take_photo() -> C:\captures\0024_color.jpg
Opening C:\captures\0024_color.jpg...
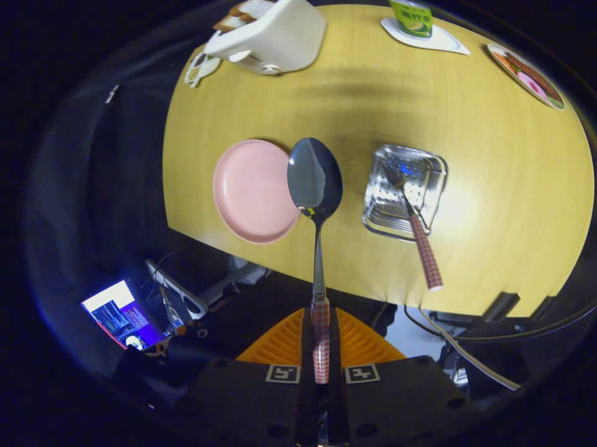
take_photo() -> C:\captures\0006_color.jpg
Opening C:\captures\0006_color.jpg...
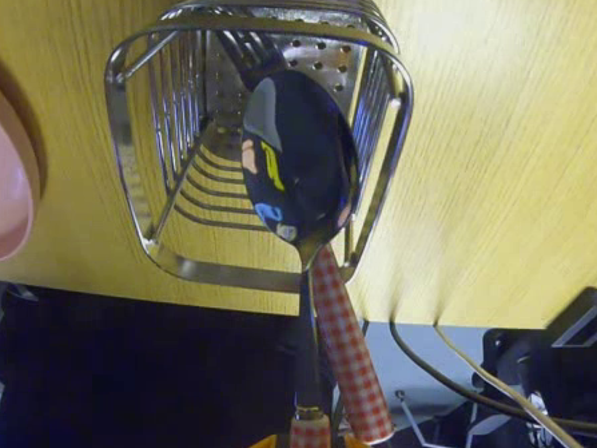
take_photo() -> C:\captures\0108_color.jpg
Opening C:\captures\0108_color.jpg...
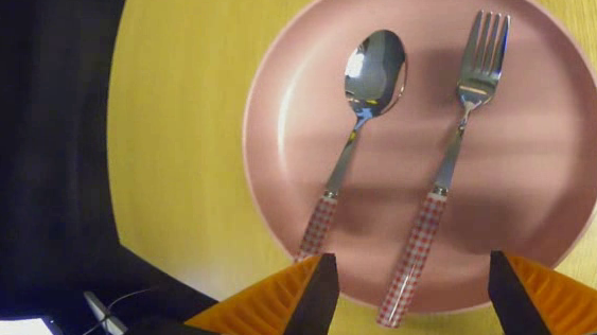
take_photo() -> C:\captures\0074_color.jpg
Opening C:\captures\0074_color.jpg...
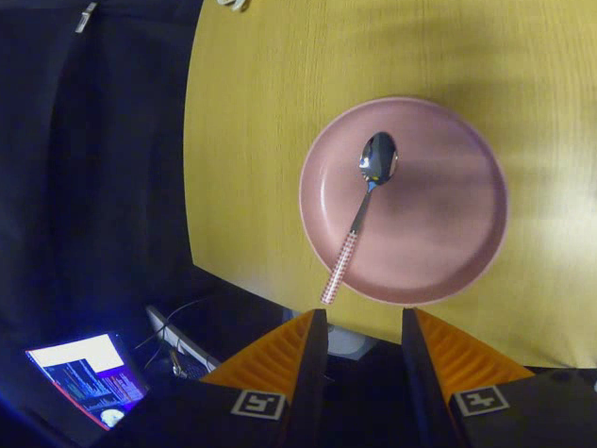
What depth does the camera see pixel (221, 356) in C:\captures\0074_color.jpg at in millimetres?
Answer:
740
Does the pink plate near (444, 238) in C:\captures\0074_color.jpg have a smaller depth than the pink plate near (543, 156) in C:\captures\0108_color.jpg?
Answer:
No
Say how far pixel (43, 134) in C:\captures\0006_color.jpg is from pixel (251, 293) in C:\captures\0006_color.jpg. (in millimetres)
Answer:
201
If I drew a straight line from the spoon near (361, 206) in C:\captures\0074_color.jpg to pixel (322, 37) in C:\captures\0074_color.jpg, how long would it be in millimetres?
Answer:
235
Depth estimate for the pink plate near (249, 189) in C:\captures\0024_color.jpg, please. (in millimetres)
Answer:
379
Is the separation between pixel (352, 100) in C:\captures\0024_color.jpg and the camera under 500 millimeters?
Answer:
Yes
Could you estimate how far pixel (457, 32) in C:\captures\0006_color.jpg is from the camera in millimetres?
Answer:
172
